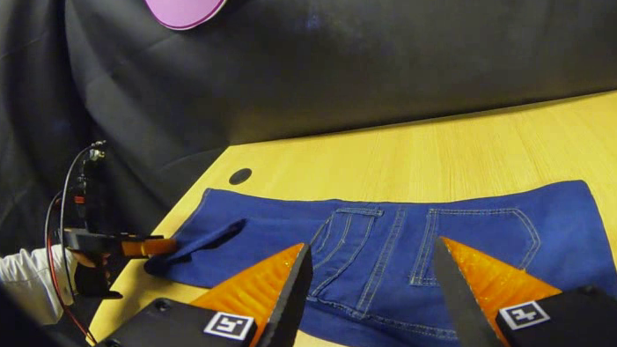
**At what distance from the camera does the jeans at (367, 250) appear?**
Approx. 29.7 cm

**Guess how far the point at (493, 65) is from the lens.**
Approx. 36.1 cm

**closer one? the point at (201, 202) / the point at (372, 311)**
The point at (372, 311)

